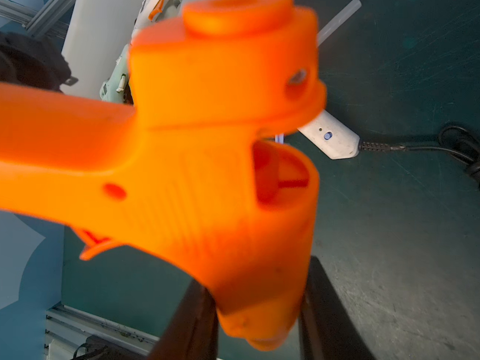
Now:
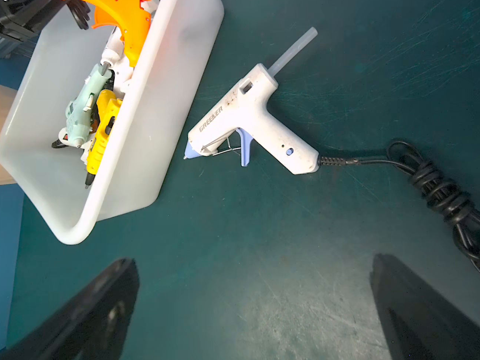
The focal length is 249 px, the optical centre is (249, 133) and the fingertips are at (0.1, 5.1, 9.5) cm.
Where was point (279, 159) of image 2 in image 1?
[315, 143]
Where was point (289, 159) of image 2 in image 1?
[327, 143]
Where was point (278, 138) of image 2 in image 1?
[315, 121]
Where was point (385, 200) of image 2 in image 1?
[434, 189]
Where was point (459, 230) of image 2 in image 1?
out of view
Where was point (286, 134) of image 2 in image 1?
[324, 117]
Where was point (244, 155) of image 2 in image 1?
[278, 137]
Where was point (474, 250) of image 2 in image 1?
out of view
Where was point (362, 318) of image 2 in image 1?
[403, 307]
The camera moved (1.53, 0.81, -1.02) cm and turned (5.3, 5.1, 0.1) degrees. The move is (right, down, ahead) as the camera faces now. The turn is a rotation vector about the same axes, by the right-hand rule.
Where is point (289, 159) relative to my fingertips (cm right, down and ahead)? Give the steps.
Match in image 1: (327, 143)
Lens distortion: small
Corrected for the turn = (327, 143) rotated by (-5.3, -5.1, -0.1) degrees = (304, 166)
Shift in x = 304 - 289 = 15 px
Pixels from centre = 304 - 249 = 55 px
Depth = (focal length * move right - pixels from centre * move ahead) / shift = (249 * 1.53 - 55 * (-1.02)) / 15 = (380.97 - (-56.1)) / 15 = 437.07 / 15 = 29.1 cm
Right of the camera ~ 4.7 cm
Down from the camera ~ 2.8 cm
From the fingertips = (right, down, depth) - fingertips = (4.7, 2.8, 29.1) - (0.1, 5.1, 9.5) = (4.6, -2.3, 19.6) cm
Between the fingers? no
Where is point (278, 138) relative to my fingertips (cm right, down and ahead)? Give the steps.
Match in image 1: (315, 121)
Lens distortion: small
Corrected for the turn = (315, 121) rotated by (-5.3, -5.1, -0.1) degrees = (292, 144)
Shift in x = 292 - 278 = 14 px
Pixels from centre = 292 - 249 = 43 px
Depth = (focal length * move right - pixels from centre * move ahead) / shift = (249 * 1.53 - 43 * (-1.02)) / 14 = (380.97 - (-43.86)) / 14 = 424.83 / 14 = 30.3 cm
Right of the camera = (x - centre x) * depth / focal length = (278 - 249) * 30.3 / 249 = 3.5 cm
Down from the camera = (y - centre y) * depth / focal length = (138 - 133) * 30.3 / 249 = 0.6 cm
From the fingertips = (right, down, depth) - fingertips = (3.5, 0.6, 30.3) - (0.1, 5.1, 9.5) = (3.4, -4.5, 20.8) cm
Between the fingers? no
